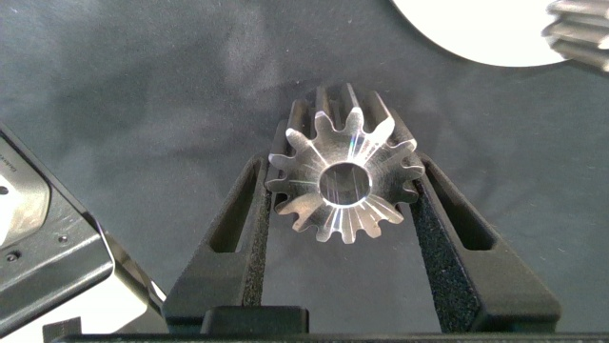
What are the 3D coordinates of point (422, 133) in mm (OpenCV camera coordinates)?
(55, -18, 149)

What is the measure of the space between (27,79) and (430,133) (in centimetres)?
18.8

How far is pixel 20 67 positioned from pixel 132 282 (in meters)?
0.221

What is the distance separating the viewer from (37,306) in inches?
10.86

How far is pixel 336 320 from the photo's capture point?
230 millimetres

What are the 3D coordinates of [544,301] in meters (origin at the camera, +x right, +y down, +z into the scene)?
(0.049, 0.027, 0.064)

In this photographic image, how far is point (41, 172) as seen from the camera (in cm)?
24.8

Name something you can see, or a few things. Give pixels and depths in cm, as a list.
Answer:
- larger gear (343, 186): 10.6 cm

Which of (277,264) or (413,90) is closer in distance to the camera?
(413,90)

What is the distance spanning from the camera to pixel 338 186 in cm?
10.5

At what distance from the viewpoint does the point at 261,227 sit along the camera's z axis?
0.089 m

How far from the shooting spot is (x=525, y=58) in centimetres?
12.1

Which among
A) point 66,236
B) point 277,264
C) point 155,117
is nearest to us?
point 155,117

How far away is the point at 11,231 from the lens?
24.4 cm

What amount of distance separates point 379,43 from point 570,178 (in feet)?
0.414

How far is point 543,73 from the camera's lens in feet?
0.435

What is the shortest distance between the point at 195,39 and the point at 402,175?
10.0 centimetres

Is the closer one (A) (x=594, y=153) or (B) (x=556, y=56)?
(B) (x=556, y=56)
